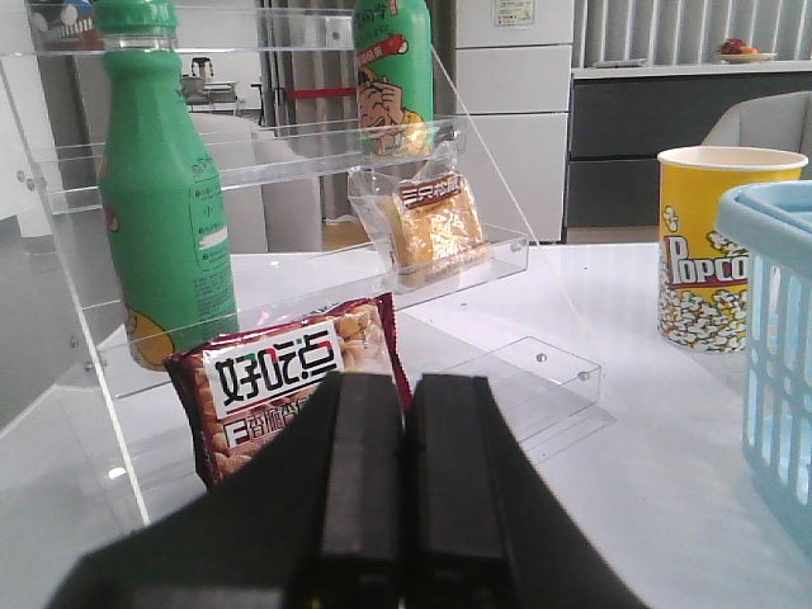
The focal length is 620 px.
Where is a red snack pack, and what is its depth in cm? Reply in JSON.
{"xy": [241, 383], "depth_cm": 34.2}
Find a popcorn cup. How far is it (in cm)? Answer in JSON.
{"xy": [703, 267], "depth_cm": 55.8}
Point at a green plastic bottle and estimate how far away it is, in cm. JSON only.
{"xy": [159, 180], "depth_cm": 34.0}
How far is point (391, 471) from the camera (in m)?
0.088
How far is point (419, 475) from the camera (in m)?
0.084
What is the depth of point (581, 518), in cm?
38.6
